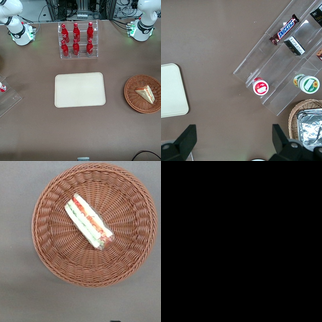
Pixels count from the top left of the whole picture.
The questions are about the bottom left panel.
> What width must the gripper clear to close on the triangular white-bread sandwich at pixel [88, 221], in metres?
0.050 m
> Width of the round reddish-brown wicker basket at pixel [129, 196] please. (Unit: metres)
0.293 m
